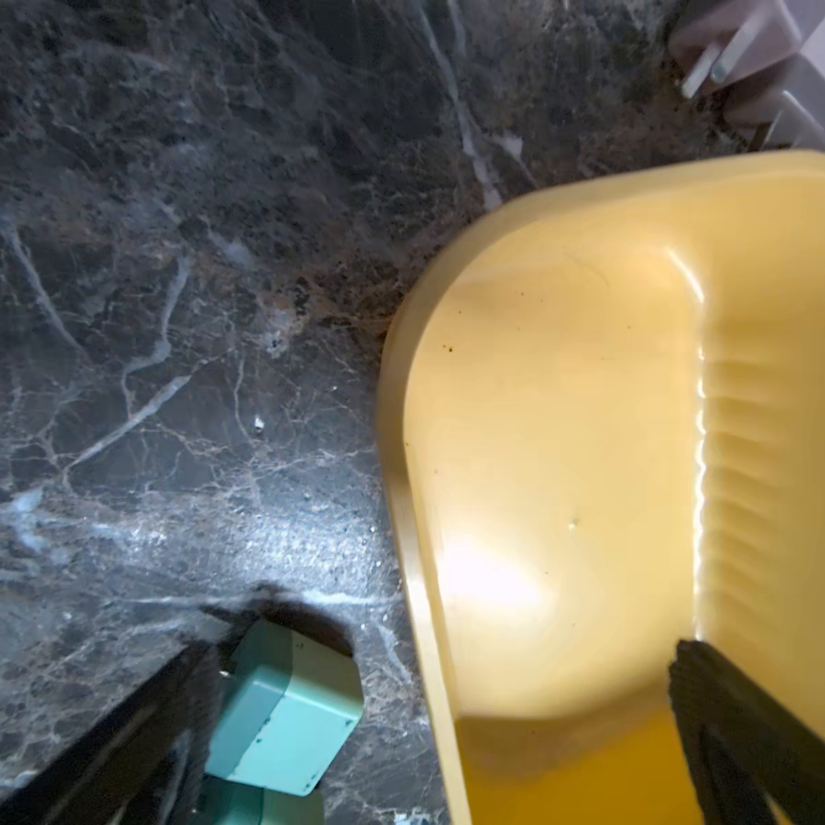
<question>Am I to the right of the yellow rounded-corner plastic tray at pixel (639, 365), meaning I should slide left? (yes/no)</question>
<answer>No.</answer>
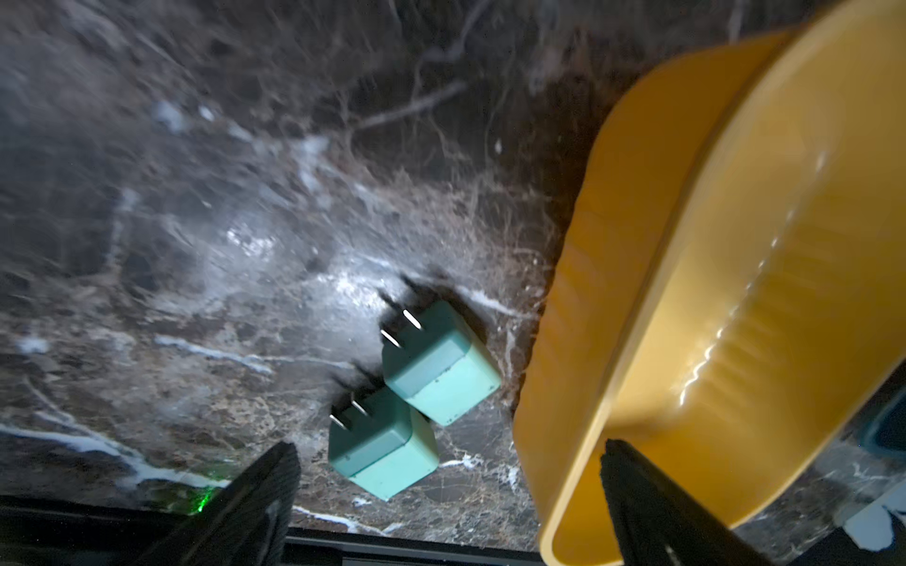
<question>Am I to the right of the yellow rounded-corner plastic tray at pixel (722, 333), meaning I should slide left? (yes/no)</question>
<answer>No.</answer>
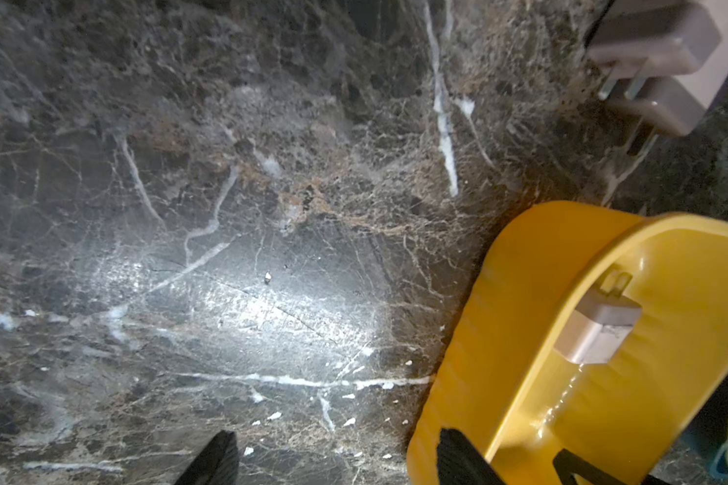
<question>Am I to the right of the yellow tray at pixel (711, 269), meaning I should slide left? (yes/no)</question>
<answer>No.</answer>
